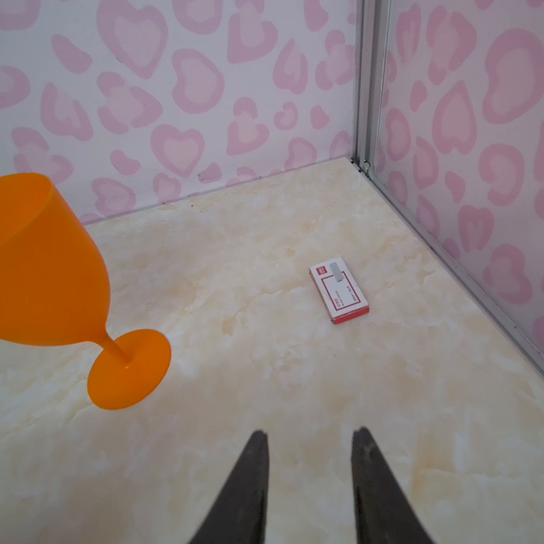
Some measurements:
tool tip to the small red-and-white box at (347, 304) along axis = 196 millimetres
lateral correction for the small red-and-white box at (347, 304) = right
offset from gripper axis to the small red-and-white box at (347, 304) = 39 millimetres to the right, 74 millimetres down
